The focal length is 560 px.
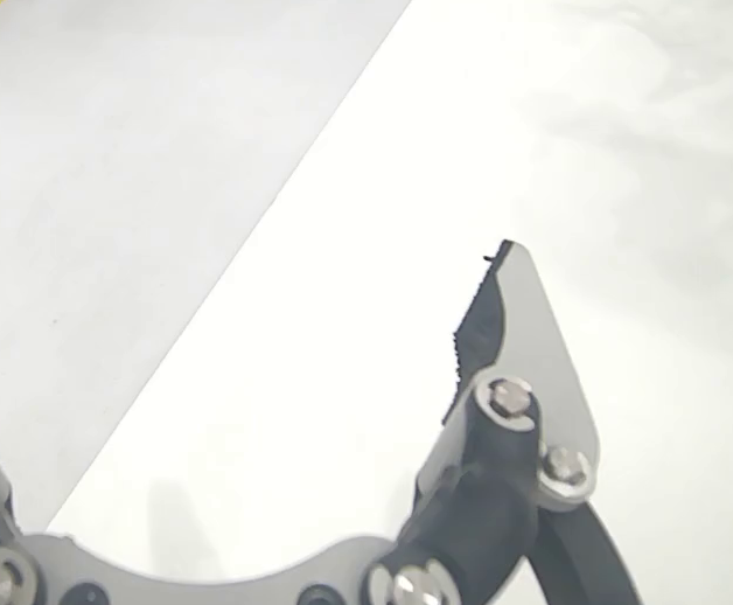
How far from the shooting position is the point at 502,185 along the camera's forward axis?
0.425 m

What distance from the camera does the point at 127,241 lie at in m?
1.082

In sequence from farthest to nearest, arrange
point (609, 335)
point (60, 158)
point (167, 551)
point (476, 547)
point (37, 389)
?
point (60, 158), point (37, 389), point (609, 335), point (167, 551), point (476, 547)

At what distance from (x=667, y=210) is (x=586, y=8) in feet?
0.793

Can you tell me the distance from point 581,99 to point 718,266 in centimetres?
16.2

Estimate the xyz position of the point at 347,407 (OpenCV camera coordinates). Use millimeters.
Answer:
(-11, 57, 325)

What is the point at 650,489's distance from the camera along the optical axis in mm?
328

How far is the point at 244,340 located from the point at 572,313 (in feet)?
0.645

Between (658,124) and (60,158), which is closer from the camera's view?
(658,124)

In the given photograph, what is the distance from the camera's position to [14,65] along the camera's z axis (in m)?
1.337

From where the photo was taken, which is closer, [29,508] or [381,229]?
[381,229]

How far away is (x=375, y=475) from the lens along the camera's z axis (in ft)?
1.015

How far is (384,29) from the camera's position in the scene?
1.514 m

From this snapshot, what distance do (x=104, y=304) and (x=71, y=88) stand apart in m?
0.709

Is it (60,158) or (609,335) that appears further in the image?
(60,158)

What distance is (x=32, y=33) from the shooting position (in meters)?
1.421

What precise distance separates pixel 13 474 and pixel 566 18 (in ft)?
3.197

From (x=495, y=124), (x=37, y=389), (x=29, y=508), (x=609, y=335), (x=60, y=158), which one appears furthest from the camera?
(x=60, y=158)

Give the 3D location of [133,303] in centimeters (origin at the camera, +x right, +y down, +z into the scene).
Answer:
(-43.6, 0.9, 101.8)

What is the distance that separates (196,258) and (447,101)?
73.7cm

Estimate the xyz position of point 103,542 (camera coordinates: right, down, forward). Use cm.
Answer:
(-12.7, 12.0, 26.8)

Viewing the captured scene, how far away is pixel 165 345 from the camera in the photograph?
3.230 ft

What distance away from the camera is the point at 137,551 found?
27.0 cm
